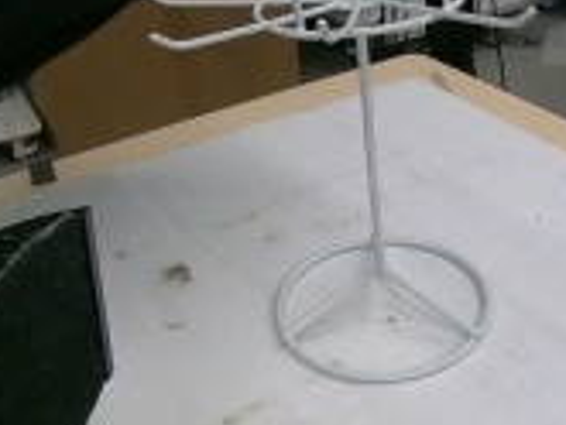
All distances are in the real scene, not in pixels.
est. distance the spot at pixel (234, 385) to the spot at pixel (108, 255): 6.8 inches.
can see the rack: YES.
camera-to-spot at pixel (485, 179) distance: 23.1 inches.
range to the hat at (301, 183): No hat in this image.
